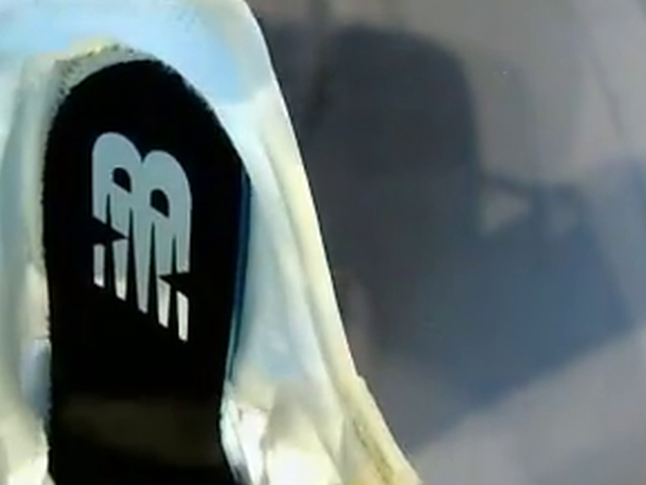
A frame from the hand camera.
Depth order question: does point (407, 54) come after point (530, 255) going away from the camera? Yes or no?
No
Tell me the distance from the camera to point (542, 211). Use centimetres.
Maybe 21.7 centimeters.
Say the depth of point (519, 249). Use centimetres.
I'd say 21.6 centimeters.
please estimate depth for point (354, 260)
Use centimetres.
18.9 centimeters from the camera.
